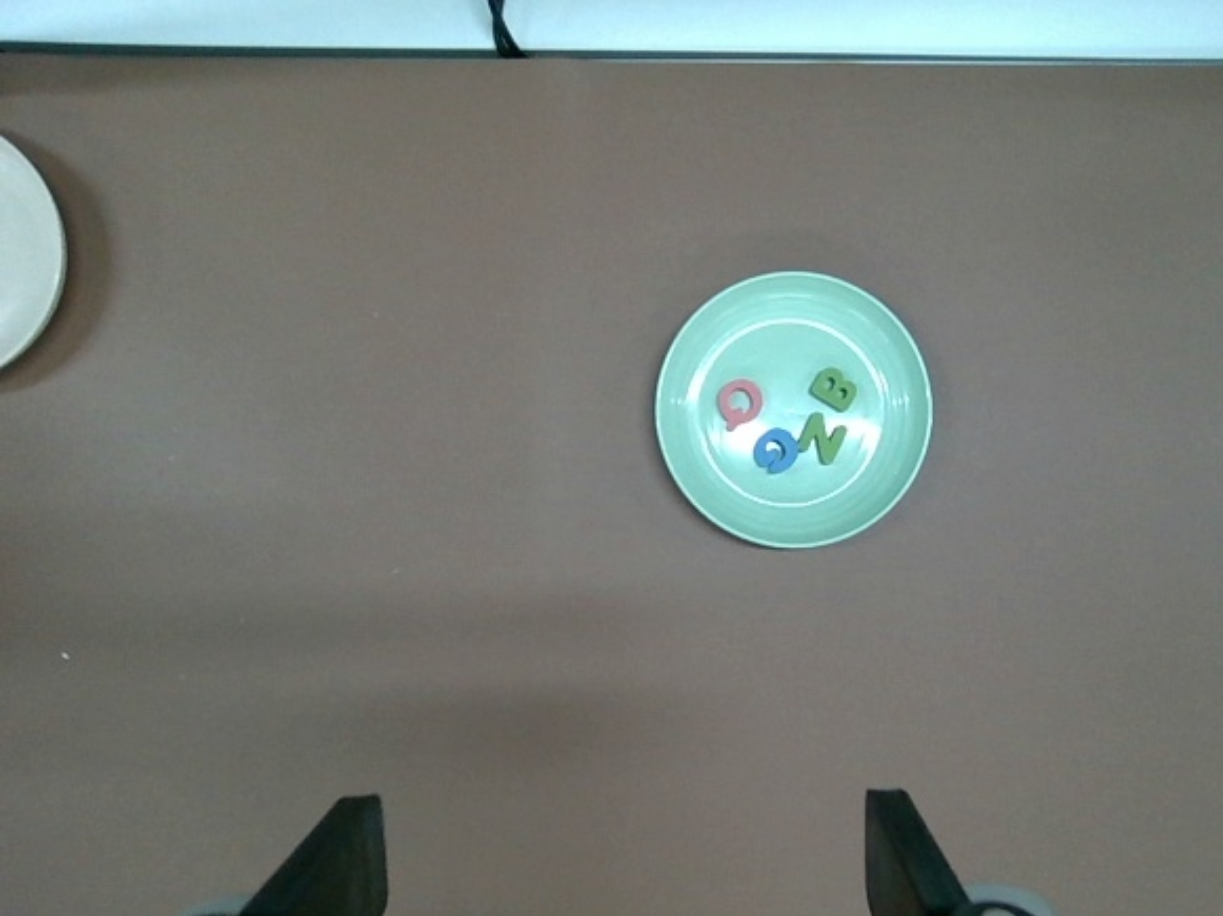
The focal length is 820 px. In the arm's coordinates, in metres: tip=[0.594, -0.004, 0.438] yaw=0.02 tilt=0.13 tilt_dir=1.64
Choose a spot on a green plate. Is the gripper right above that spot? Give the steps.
Green plate: at (695, 451)
Spot straight below the gripper: (663, 600)
Offset right in the picture ≈ 0.025 m
Offset up in the picture ≈ 0.109 m
Picture right, in the arm's axes = (cos(yaw), sin(yaw)) = (cos(0.02), sin(0.02)) = (1.000, 0.020)
Picture up, in the arm's axes = (-sin(yaw), cos(yaw)) = (-0.020, 1.000)
Move = offset right * picture right + offset up * picture up = 0.025 * (1.000, 0.020) + 0.109 * (-0.020, 1.000) = (0.023, 0.110) m
New position = tip + move = (0.594, -0.004) + (0.023, 0.110) = (0.617, 0.106) m
Distance to move = sqrt(0.023^2 + 0.110^2) = 0.112 m
Lined up (within 0.02 m)? 0.112 >= 0.02, so no
